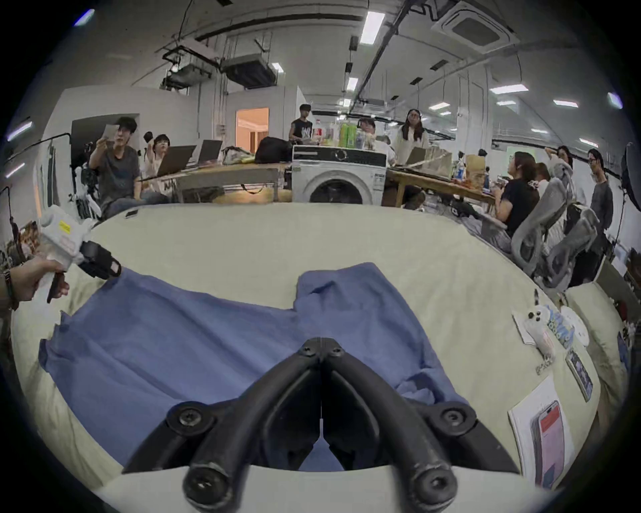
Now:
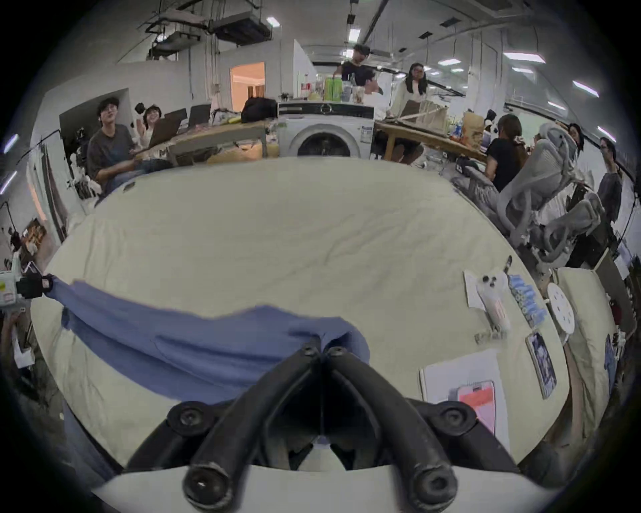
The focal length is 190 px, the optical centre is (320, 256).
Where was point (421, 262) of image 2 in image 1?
[479, 310]
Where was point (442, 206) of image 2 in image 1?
[470, 251]
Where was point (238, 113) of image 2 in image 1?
[252, 153]
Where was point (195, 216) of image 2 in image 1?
[214, 259]
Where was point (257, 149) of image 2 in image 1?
[266, 193]
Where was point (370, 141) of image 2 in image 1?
[382, 189]
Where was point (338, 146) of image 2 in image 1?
[347, 193]
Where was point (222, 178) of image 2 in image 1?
[239, 218]
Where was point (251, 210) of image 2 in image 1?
[287, 259]
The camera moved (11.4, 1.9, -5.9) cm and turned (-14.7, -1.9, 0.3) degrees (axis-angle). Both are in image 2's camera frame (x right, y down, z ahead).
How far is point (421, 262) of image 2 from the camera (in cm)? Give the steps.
Match in image 1: (479, 310)
Lens distortion: too large to triangulate
Depth ≈ 33.1 cm
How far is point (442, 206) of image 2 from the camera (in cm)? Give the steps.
Match in image 1: (470, 251)
Lens distortion: too large to triangulate
Depth ≈ 51.3 cm
